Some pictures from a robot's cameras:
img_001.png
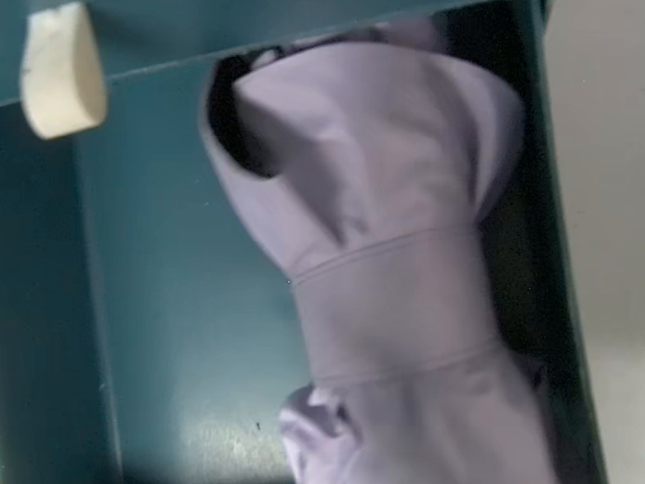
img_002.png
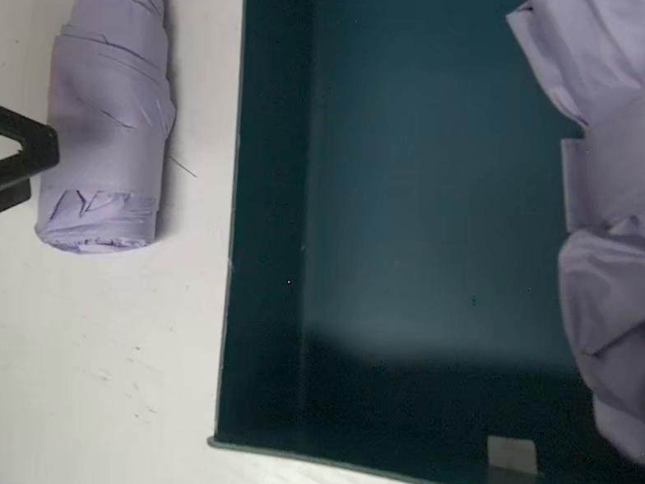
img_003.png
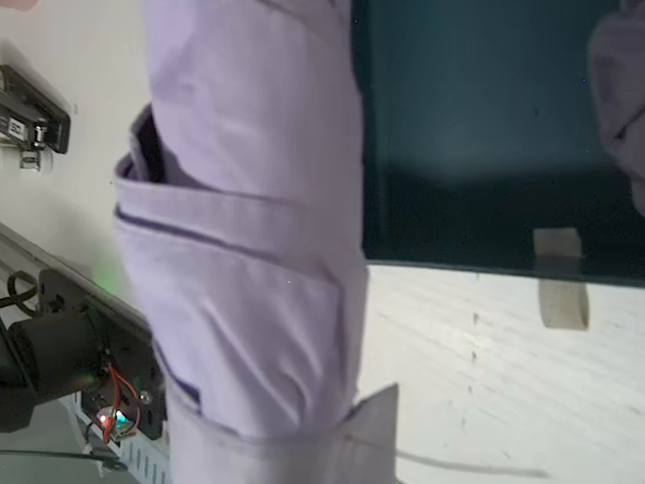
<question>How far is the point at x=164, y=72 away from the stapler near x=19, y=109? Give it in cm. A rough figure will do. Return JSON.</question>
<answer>{"estimate_cm": 44}</answer>
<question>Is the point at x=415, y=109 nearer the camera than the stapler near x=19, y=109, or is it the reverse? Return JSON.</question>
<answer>{"estimate": "point at x=415, y=109"}</answer>
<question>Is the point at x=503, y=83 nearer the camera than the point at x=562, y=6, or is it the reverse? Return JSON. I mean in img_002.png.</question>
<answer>{"estimate": "point at x=562, y=6"}</answer>
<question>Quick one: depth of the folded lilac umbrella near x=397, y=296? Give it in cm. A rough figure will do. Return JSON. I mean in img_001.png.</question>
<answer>{"estimate_cm": 14}</answer>
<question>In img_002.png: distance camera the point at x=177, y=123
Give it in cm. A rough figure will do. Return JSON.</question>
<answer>{"estimate_cm": 28}</answer>
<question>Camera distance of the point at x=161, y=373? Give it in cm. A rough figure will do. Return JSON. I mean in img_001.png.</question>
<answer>{"estimate_cm": 22}</answer>
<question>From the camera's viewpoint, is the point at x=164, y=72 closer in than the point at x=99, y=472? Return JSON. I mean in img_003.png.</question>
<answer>{"estimate": true}</answer>
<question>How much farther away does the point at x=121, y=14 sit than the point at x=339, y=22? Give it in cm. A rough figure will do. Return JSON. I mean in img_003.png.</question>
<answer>{"estimate_cm": 31}</answer>
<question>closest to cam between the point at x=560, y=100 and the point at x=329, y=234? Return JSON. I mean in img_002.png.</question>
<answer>{"estimate": "point at x=560, y=100"}</answer>
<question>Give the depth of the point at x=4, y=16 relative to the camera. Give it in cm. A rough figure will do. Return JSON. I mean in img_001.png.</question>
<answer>{"estimate_cm": 10}</answer>
